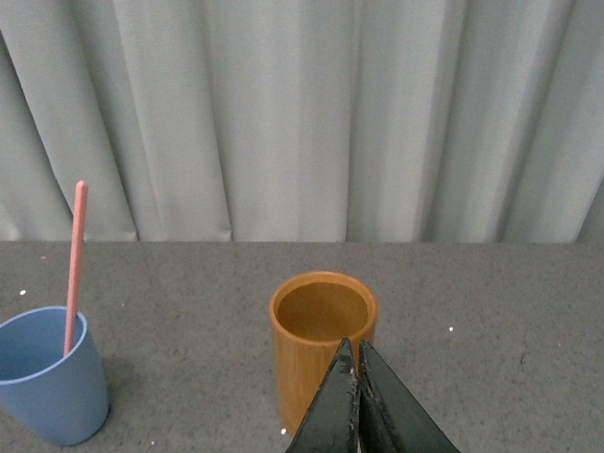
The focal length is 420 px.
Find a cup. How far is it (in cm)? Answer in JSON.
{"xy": [54, 394], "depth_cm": 30.2}
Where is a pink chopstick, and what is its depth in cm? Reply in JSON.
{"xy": [82, 188], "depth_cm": 31.2}
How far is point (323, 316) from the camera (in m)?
0.348
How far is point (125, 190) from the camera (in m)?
0.594
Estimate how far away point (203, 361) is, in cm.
43.2
